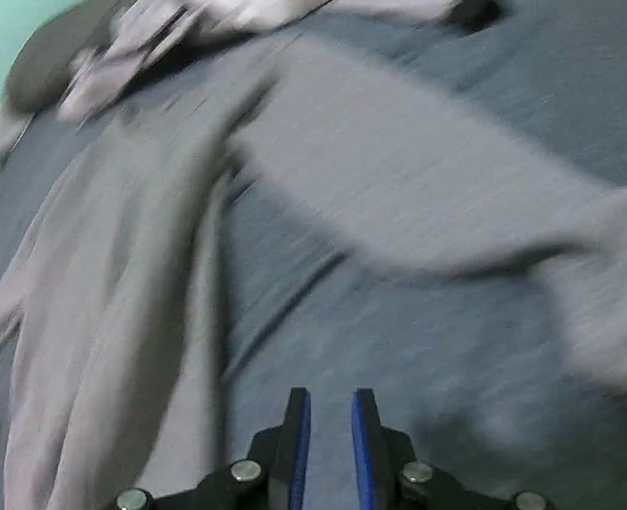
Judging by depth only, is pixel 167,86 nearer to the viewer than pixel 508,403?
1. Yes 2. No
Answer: 2
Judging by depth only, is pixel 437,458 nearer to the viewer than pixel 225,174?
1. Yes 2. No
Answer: 1
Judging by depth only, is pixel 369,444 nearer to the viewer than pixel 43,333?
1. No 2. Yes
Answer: 2
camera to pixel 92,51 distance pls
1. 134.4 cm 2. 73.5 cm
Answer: 2
